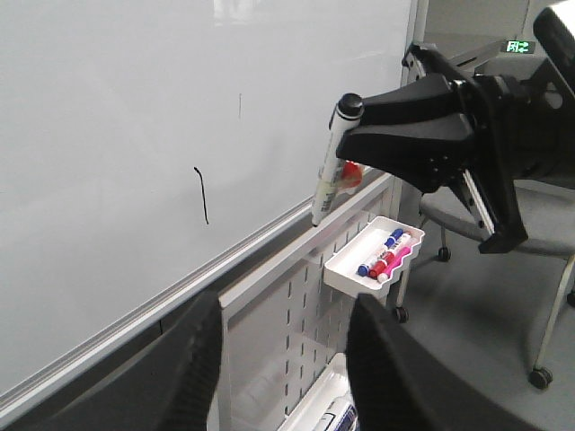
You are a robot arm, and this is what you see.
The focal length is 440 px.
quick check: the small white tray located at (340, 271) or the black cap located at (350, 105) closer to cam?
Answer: The black cap
